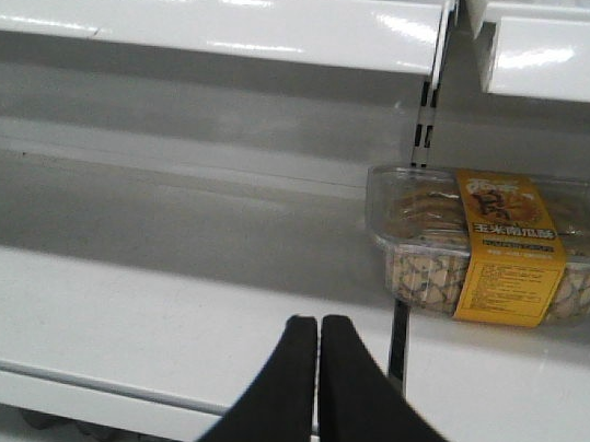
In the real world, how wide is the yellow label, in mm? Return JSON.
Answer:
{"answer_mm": 74}
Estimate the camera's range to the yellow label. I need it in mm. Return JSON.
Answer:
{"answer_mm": 429}
